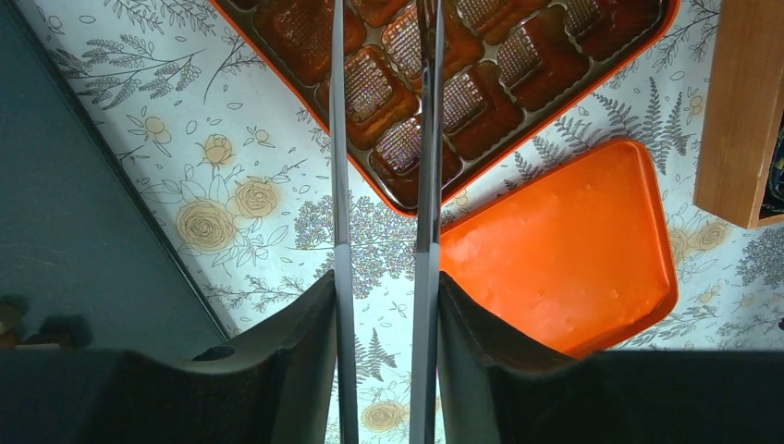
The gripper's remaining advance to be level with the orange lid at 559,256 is 10.5 centimetres.
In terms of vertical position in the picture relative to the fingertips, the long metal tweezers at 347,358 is further down.
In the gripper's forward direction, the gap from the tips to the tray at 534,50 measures 14.8 centimetres.
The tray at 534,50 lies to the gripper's right.
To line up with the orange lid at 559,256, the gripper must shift right.
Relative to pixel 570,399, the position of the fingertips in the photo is higher.
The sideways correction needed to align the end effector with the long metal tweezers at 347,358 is 1.3 centimetres to the left.
